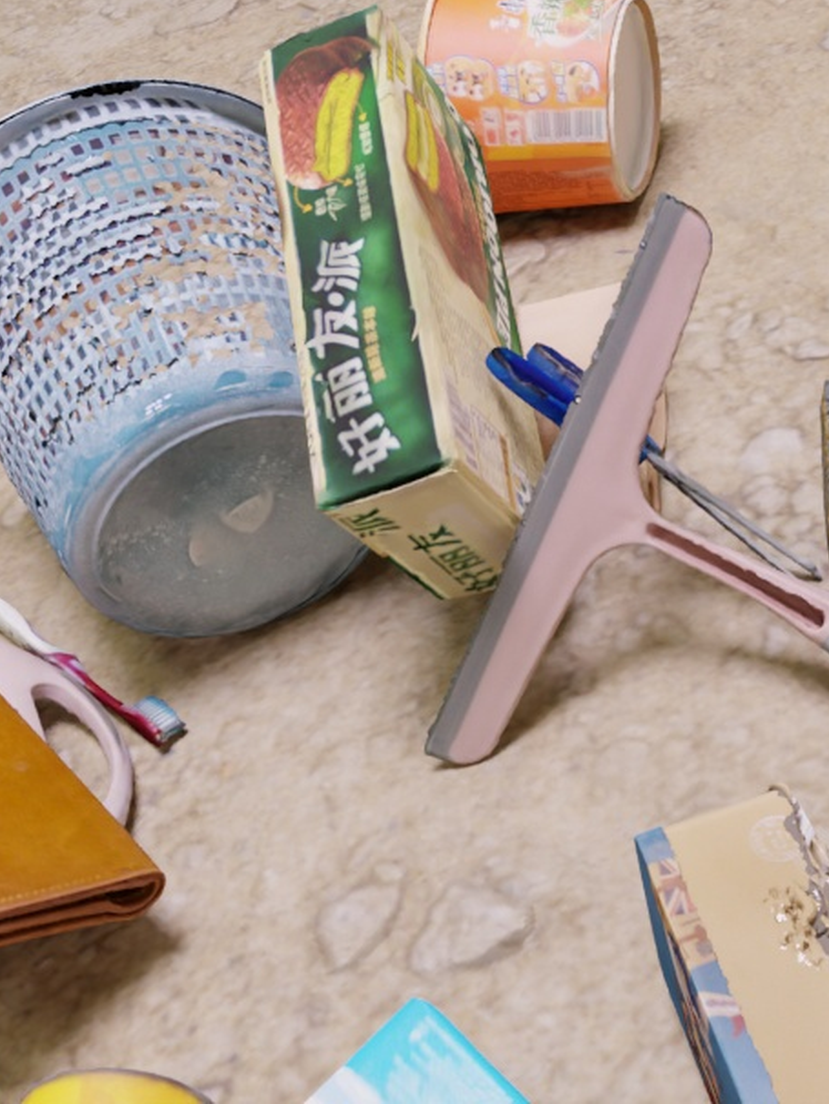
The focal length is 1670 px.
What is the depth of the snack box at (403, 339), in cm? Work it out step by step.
Edges: (369, 8), (444, 598)
Physical span across the view ≈ 25.8 cm
Span in the image = √((444 − 369)² + (598 − 8)²) = 595 px
Distance from the camera = focal length × physical span ÷ span in the image = 1670 × 25.8 ÷ 595 = 72.4 cm
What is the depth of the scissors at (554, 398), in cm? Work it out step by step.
Edges: (501, 347), (797, 575)
Physical span across the view ≈ 15.7 cm
Span in the image = √((797 − 501)² + (575 − 347)²) = 374 px
Distance from the camera = focal length × physical span ÷ span in the image = 1670 × 15.7 ÷ 374 = 70.1 cm
